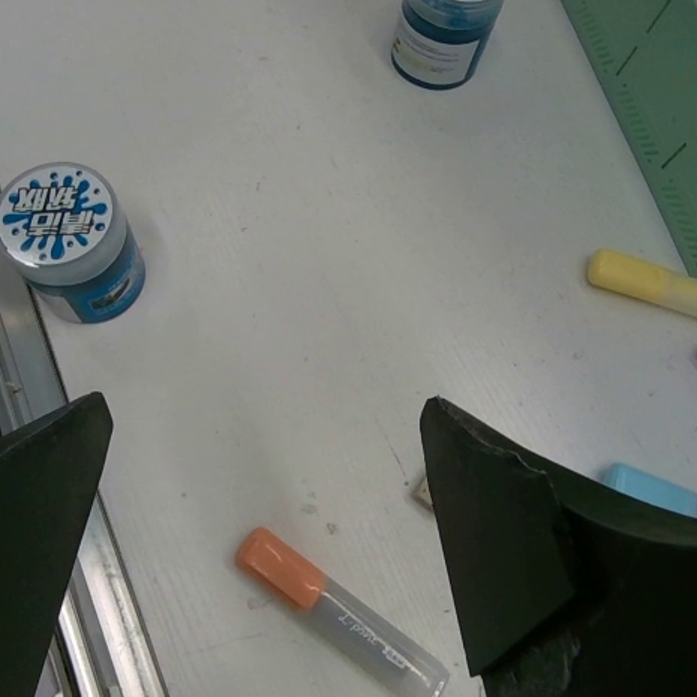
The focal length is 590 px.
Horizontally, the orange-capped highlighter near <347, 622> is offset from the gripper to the right.
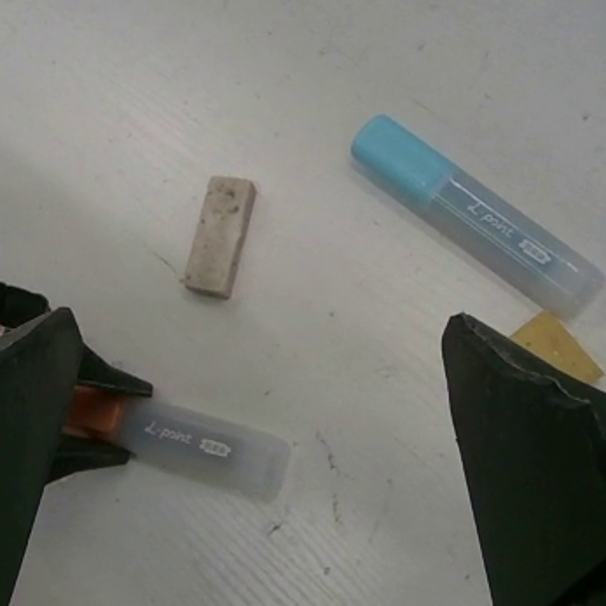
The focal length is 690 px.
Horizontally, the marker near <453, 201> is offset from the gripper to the right.
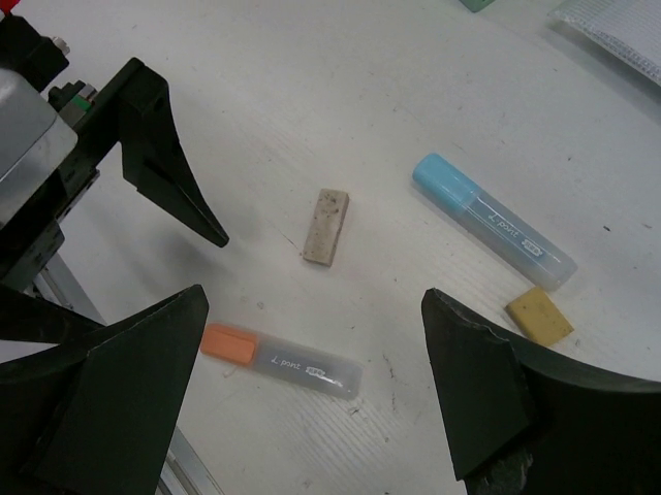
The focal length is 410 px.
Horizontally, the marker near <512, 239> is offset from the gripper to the right.
